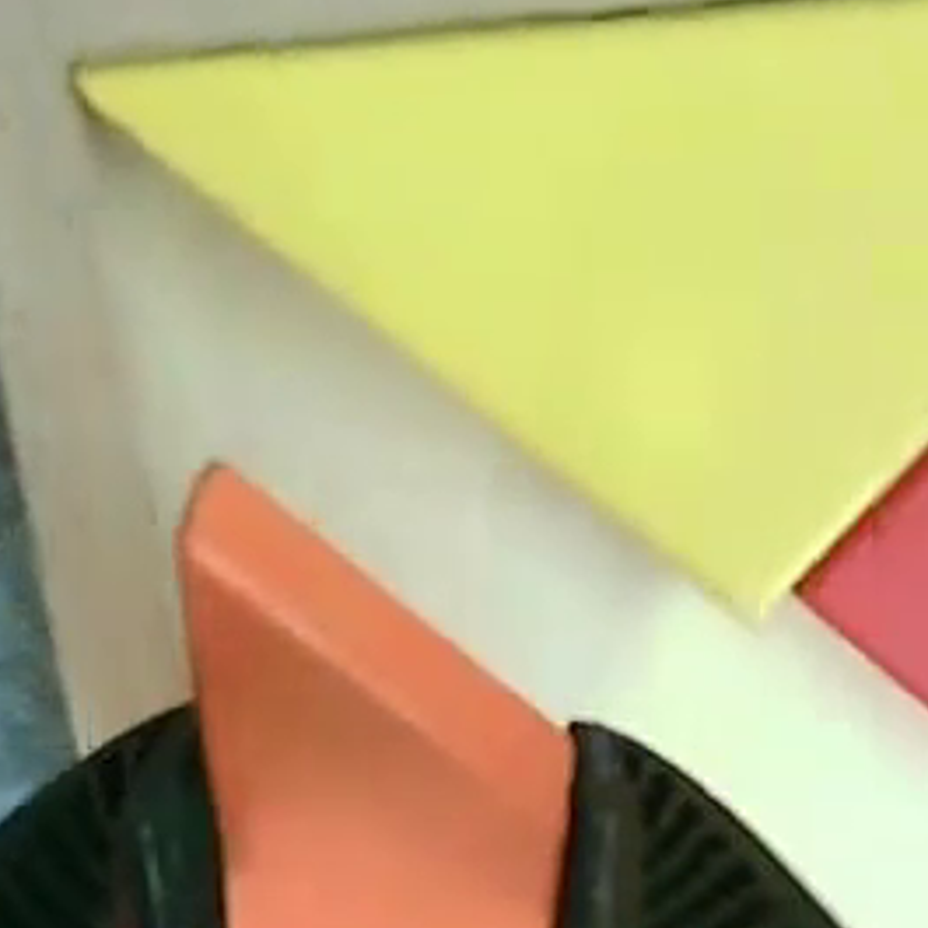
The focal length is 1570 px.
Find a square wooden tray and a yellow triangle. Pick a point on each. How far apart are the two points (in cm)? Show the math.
Square wooden tray: at (5, 323), depth ≈ 11.8 cm
Yellow triangle: at (719, 278), depth ≈ 11.8 cm
Offset in the image plane ≈ 5.3 cm
Depth offset = 11.8 − 11.8 = 0.0 cm
Distance = √(offset in the image plane² + depth offset²) = √(5.3² + 0.0²) = 5.3 cm
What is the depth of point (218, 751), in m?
0.113
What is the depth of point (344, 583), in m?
0.108
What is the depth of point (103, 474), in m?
0.122
